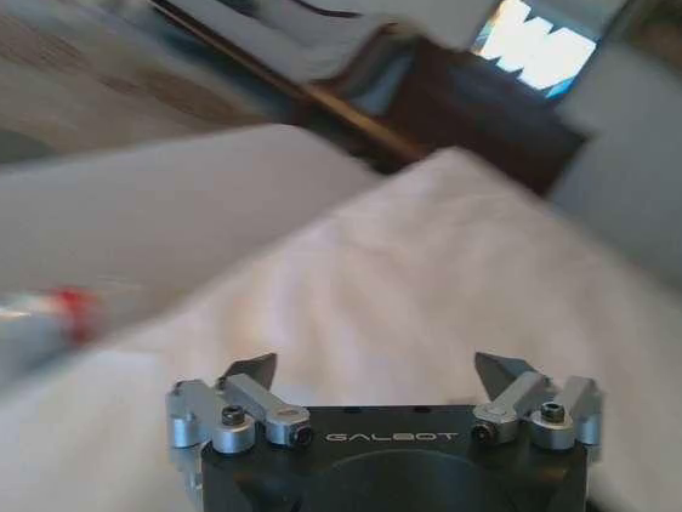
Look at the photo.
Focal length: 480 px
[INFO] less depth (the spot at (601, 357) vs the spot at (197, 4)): the spot at (601, 357)
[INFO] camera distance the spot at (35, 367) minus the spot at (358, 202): -42.0 cm
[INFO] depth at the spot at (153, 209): 78.6 cm
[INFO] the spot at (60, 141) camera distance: 162.7 cm
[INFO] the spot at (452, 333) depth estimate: 54.4 cm
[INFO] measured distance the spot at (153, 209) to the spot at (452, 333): 52.1 cm
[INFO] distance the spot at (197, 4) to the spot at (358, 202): 265.9 cm
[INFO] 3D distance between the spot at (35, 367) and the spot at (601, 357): 71.9 cm
